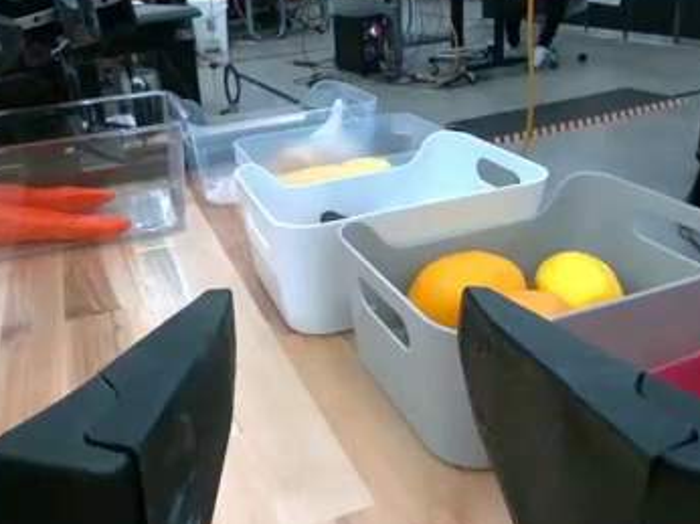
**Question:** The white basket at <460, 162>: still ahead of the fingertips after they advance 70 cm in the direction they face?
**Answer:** no

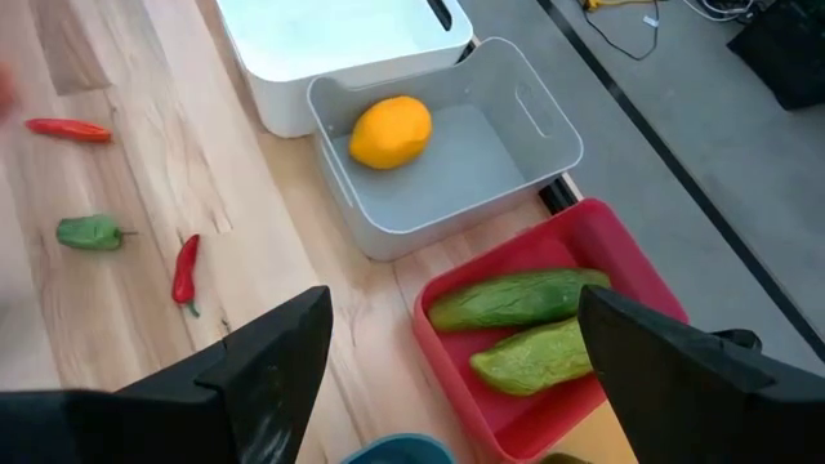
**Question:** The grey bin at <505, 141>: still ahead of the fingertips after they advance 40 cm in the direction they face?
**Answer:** no

